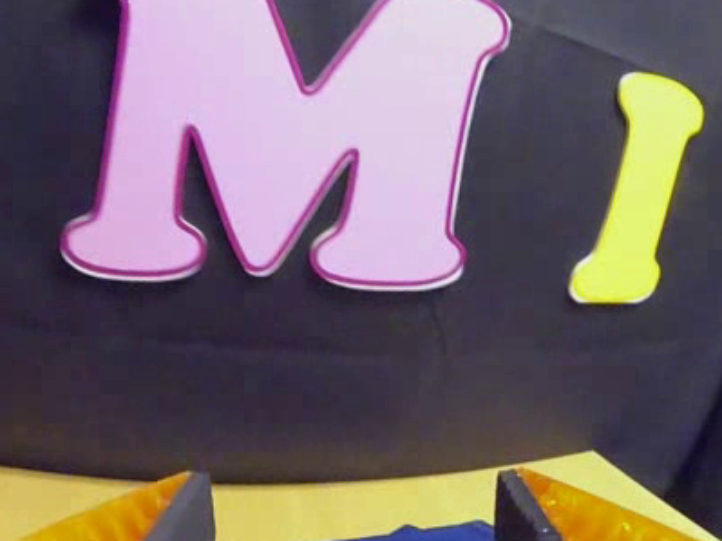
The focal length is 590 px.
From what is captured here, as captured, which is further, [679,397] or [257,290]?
[679,397]

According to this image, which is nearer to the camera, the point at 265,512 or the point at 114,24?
the point at 114,24

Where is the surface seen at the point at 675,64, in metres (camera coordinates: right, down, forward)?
(0.325, -0.231, 0.494)

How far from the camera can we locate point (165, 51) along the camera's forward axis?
1.119ft

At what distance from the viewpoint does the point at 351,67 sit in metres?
0.39

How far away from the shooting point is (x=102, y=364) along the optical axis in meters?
0.43

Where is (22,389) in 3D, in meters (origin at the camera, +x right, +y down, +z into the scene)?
(-0.288, 0.123, 0.428)

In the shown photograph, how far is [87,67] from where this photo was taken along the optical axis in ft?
1.11

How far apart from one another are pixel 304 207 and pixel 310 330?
0.12 metres

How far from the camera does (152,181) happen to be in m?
0.38

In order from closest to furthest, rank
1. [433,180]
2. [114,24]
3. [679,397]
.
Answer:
[114,24], [433,180], [679,397]

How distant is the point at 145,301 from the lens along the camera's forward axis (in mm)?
417

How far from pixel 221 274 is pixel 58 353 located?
0.520 ft

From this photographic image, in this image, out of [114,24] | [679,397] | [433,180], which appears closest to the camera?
[114,24]

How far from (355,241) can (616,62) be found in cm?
31.1

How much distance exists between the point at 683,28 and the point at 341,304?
1.547 ft

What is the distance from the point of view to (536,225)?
492 mm

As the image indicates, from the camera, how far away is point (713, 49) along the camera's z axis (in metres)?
0.51

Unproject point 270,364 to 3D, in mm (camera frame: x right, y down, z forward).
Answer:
(-76, 91, 478)

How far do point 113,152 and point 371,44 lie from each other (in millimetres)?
205

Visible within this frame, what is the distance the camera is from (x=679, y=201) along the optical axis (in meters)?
0.54

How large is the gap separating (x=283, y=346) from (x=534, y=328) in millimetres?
241

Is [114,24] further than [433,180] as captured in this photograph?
No
